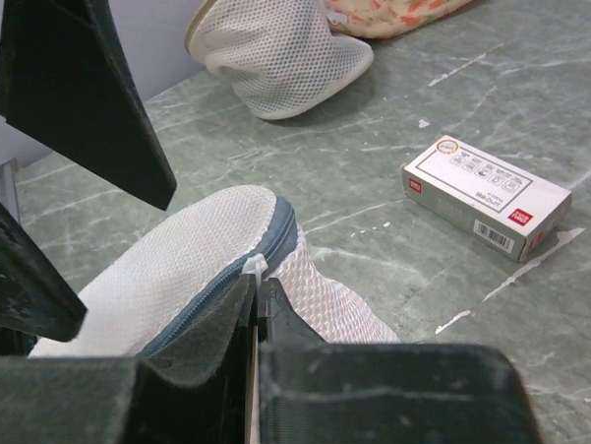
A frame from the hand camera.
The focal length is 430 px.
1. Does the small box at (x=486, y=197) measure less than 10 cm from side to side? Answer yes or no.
Yes.
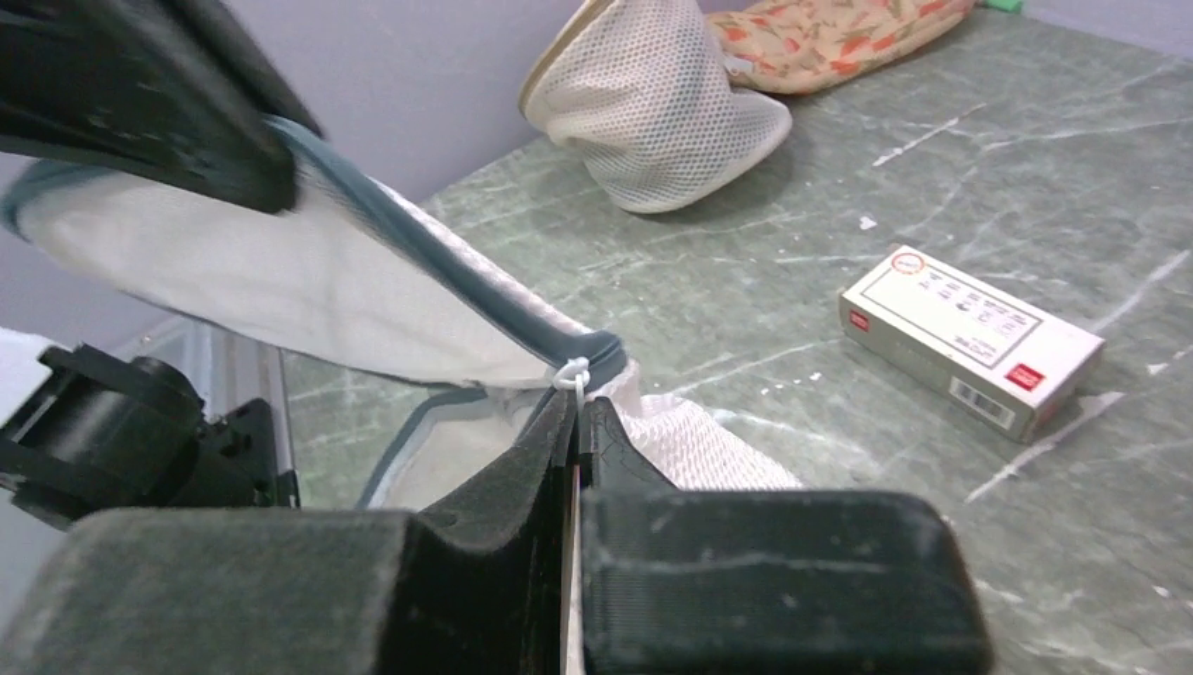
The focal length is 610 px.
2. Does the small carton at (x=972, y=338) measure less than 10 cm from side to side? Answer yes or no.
Yes.
